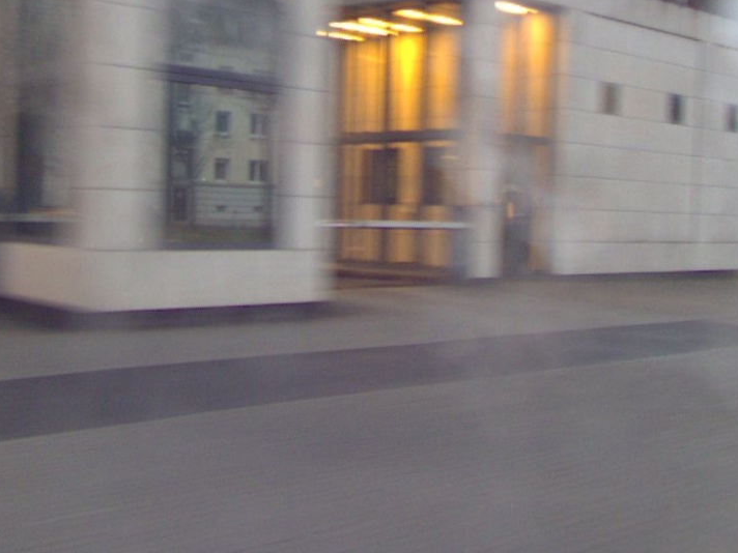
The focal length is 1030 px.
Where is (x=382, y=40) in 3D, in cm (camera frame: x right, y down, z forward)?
(31, -501, 2261)

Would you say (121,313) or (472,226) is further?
(472,226)

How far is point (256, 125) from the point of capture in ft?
37.7

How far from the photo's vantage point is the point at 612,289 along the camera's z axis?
56.1 ft

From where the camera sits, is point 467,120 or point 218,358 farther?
point 467,120

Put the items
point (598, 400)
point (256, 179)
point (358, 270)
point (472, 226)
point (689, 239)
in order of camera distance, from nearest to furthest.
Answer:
1. point (598, 400)
2. point (256, 179)
3. point (472, 226)
4. point (358, 270)
5. point (689, 239)

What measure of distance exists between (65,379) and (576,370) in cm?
428

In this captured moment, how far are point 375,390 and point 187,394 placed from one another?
1392mm

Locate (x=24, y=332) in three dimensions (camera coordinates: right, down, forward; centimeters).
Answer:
(-325, 51, 956)

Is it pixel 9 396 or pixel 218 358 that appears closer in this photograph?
pixel 9 396

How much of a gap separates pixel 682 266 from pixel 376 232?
7.27 metres

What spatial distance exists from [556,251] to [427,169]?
9.75ft

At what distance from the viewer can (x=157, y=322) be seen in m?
10.6

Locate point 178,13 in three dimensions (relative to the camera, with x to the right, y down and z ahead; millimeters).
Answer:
(-1989, -2637, 10575)

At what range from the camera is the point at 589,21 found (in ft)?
63.7

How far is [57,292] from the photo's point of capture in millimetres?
10845

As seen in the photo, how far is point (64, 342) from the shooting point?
901 cm

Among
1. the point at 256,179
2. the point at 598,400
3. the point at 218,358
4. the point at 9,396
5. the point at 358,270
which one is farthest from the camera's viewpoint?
the point at 358,270

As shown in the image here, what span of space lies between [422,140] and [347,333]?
27.1 ft

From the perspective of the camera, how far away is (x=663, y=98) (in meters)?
21.3

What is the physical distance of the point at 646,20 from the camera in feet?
67.7

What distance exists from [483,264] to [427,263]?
10.4 ft

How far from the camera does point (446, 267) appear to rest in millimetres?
17804
